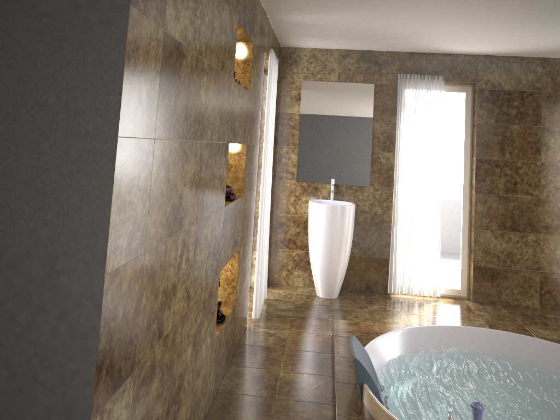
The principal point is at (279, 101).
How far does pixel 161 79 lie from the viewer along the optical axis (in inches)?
61.2

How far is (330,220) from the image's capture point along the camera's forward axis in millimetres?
4472

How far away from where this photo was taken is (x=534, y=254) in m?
4.68

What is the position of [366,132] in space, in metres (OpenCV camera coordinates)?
(0.90, 0.32, 4.95)

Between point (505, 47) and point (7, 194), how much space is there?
4420 mm

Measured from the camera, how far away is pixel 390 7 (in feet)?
11.5

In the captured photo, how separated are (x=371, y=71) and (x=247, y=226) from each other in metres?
2.30

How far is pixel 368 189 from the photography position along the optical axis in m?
4.90

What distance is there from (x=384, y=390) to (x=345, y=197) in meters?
2.31

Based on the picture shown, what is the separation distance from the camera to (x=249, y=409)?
2561mm

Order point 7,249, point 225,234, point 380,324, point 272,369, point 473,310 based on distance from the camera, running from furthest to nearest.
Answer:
point 473,310, point 380,324, point 272,369, point 225,234, point 7,249

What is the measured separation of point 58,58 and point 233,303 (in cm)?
240

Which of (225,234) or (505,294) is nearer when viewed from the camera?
(225,234)

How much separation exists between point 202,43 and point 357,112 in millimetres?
3194

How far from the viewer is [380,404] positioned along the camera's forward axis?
2295 millimetres

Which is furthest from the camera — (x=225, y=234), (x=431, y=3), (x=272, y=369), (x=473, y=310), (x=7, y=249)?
(x=473, y=310)

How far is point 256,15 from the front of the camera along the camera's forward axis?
3.38m

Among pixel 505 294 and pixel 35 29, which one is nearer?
pixel 35 29

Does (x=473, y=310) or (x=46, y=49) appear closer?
(x=46, y=49)

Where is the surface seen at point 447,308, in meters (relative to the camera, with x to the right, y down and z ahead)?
(1.59, 1.96, 4.47)

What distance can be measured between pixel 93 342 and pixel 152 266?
36cm

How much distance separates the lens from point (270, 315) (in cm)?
399

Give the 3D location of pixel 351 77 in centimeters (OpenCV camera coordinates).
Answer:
(77, -25, 503)
